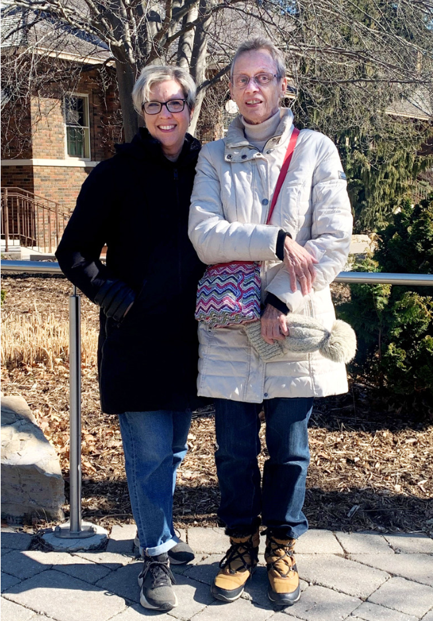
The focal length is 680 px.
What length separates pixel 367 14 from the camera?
21.1 feet

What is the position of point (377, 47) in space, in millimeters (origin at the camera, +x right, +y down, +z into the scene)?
(1709, -2802, 7266)

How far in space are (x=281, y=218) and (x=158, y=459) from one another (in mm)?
1032

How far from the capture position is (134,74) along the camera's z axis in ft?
22.2

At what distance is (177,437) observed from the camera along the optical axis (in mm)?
2857

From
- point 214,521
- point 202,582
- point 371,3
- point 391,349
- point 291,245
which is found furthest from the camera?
point 371,3

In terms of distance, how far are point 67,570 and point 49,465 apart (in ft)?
1.99

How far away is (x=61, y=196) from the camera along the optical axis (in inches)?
632

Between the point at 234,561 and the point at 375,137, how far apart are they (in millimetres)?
13855

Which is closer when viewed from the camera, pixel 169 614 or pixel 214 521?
pixel 169 614

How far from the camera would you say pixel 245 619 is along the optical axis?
2516 millimetres

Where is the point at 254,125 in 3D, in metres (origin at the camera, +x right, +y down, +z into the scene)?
(0.14, -0.69, 2.56)

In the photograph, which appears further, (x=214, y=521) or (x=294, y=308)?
(x=214, y=521)

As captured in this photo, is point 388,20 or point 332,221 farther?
point 388,20

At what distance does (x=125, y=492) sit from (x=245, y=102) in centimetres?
215

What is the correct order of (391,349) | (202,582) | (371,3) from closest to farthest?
(202,582) < (391,349) < (371,3)

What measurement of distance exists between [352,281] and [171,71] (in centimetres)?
120

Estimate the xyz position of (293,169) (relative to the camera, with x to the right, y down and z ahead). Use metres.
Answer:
(0.28, -0.51, 2.49)

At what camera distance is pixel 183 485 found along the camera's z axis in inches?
147

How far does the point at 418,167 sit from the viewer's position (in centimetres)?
1909

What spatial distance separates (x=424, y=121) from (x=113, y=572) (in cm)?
1787

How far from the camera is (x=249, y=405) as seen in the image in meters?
2.61

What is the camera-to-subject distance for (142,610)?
2.59m
